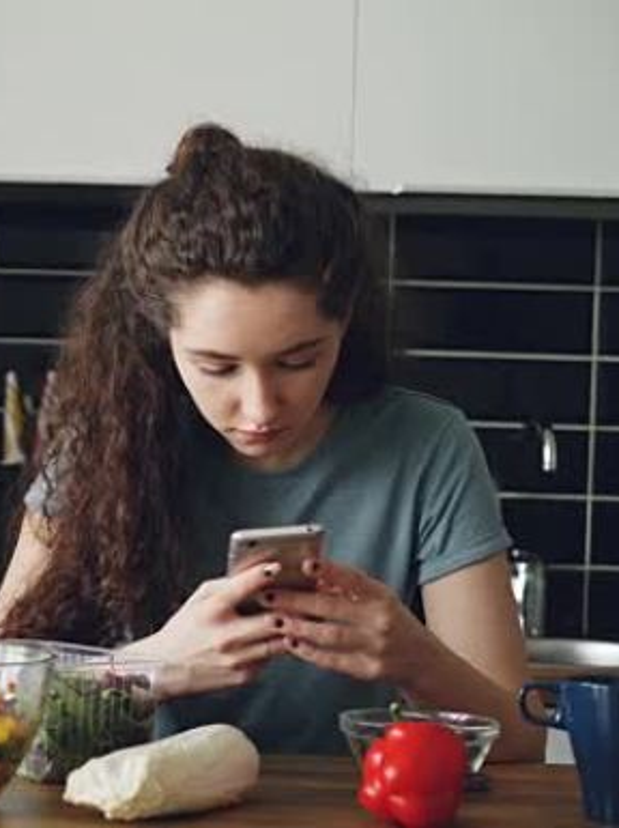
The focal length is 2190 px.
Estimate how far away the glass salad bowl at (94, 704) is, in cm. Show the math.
Edge pixels: (60, 642), (60, 783)
True size ~ 10.9 cm
Apparent size = 783 - 642 = 141 px
Distance from the camera = focal length * true size / apparent size = 2190 * 10.9 / 141 = 169.3 cm
